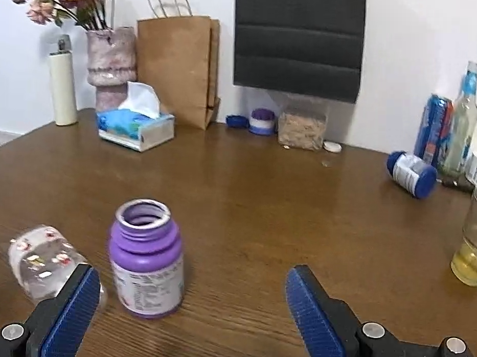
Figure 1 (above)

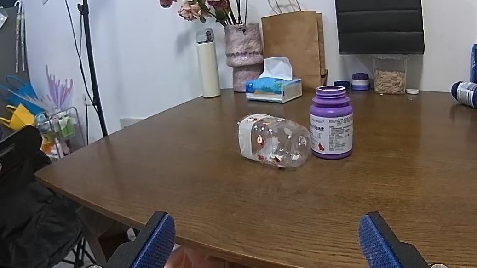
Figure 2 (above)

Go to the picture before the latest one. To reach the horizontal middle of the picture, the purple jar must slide right.
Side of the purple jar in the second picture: right.
